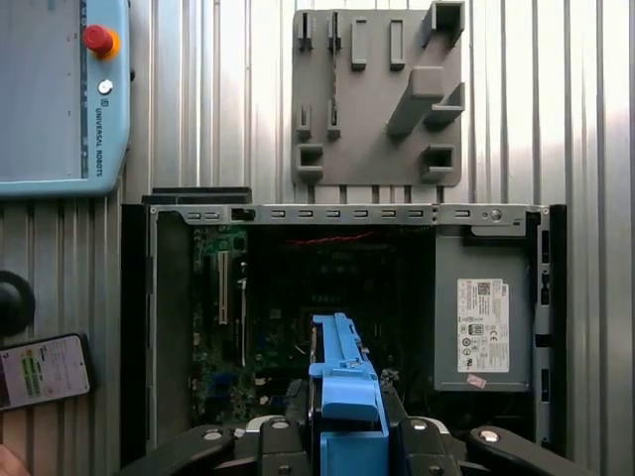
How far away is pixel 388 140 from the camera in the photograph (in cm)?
47.7

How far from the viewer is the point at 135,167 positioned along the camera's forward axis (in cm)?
48.8

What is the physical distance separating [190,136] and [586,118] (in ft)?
1.60

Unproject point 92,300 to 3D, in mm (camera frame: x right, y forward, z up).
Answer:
(-283, 490, -74)

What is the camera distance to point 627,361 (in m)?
0.47

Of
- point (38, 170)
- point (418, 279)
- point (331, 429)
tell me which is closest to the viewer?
point (331, 429)

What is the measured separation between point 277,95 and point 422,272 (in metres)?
0.28

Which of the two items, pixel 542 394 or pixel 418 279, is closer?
pixel 542 394

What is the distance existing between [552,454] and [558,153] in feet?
1.57

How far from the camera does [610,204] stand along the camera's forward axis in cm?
47.4

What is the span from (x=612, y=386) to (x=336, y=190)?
1.348 ft

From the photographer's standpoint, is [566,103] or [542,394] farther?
[566,103]

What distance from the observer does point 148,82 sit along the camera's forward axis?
1.605ft

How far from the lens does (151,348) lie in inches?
12.58

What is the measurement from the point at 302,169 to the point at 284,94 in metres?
0.11

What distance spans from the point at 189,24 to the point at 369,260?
1.219 ft

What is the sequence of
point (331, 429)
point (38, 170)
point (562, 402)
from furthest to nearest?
1. point (38, 170)
2. point (562, 402)
3. point (331, 429)

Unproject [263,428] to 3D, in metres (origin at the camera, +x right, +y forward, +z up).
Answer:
(-0.015, 0.106, -0.051)

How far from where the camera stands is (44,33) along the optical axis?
0.47m

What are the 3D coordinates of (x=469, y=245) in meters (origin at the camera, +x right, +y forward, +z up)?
(0.126, 0.323, -0.002)

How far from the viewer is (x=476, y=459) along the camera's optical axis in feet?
0.34

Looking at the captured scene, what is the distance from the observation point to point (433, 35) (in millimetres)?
472

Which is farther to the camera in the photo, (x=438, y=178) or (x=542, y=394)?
(x=438, y=178)
